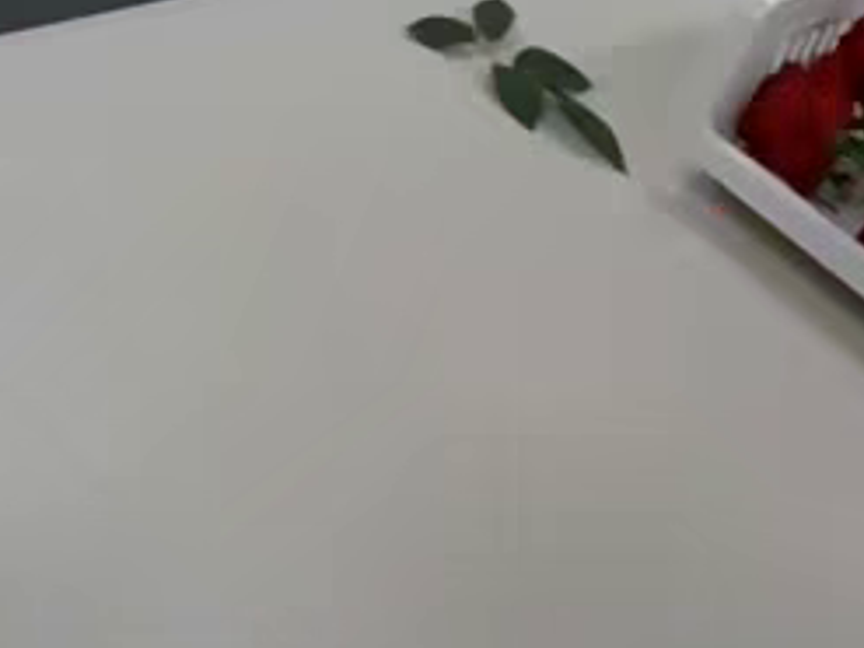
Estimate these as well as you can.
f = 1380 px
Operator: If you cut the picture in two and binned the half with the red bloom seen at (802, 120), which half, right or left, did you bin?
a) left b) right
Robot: b)
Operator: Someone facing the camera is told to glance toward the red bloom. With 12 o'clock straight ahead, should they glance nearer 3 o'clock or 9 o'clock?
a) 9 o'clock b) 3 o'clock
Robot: a)
